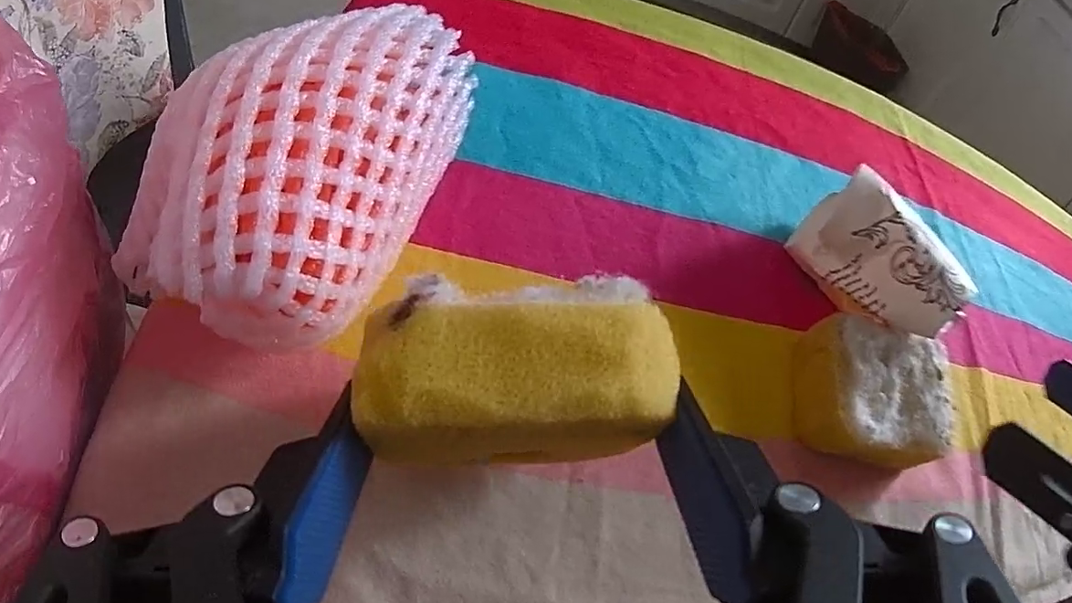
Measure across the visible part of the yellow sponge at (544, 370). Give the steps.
Real size ~ 6.1 cm
Endpoints: (354, 370), (679, 370)
Size in pixels = 679 - 354 = 325 px
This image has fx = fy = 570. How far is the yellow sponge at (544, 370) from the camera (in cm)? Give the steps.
Depth = focal length * real size / size in pixels = 570 * 6.1 / 325 = 10.7 cm
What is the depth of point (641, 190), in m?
0.225
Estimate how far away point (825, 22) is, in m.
1.319
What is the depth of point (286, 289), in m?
0.116
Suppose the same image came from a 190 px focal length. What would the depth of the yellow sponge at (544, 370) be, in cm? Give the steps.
Depth = focal length * real size / size in pixels = 190 * 6.1 / 325 = 3.6 cm
